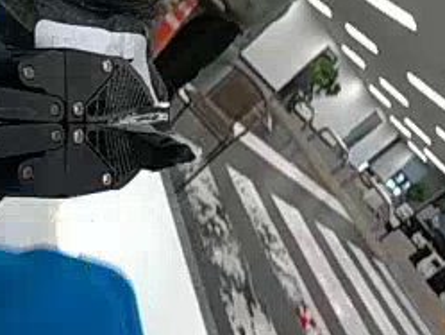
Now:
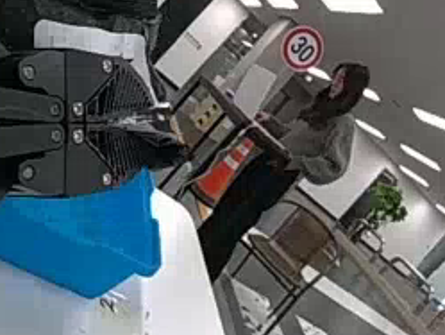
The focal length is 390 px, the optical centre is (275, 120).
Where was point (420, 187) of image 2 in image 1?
[357, 67]
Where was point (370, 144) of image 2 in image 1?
[317, 20]
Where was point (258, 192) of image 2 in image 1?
[195, 49]
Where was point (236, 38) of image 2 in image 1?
out of view
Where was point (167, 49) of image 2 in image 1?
out of view
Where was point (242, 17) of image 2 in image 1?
out of view
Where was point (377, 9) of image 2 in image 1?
out of view
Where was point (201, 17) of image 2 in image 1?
out of view
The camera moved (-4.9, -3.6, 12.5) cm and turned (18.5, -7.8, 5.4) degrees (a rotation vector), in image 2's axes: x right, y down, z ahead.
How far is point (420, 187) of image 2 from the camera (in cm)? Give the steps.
Same point in image 1: (357, 67)
Lens distortion: small
Corrected for the turn = (357, 67) rotated by (-18.5, 7.8, -5.4) degrees = (416, 184)
Parallax in x = 416 - 420 = -4 px, too small to triangulate
Depth ~ 698.7 cm
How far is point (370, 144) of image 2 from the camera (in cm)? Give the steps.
Same point in image 1: (317, 20)
Lens distortion: small
Corrected for the turn = (317, 20) rotated by (-18.5, 7.8, -5.4) degrees = (366, 141)
Parallax in x = 366 - 370 = -4 px, too small to triangulate
Depth ~ 708.3 cm
